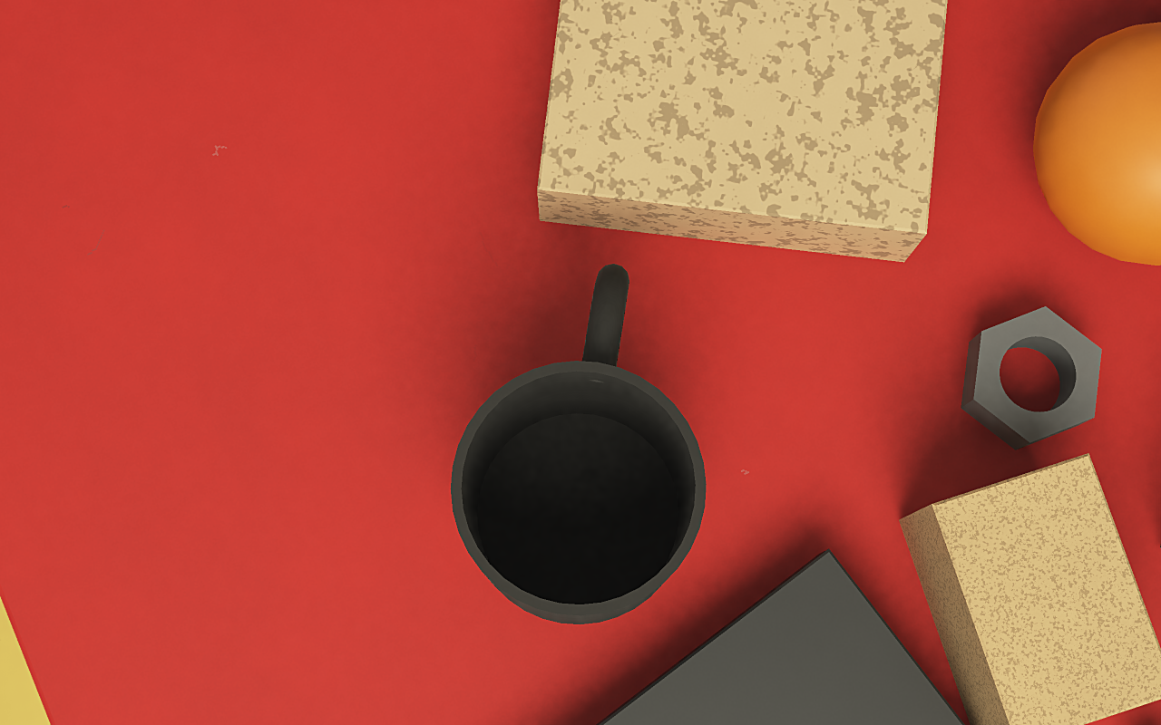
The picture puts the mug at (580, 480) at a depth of 61 centimeters.
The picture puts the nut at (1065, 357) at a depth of 61 centimeters.
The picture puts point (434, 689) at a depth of 61 centimeters.
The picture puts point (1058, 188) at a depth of 59 centimeters.
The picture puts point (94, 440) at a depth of 62 centimeters.
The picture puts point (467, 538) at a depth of 53 centimeters.
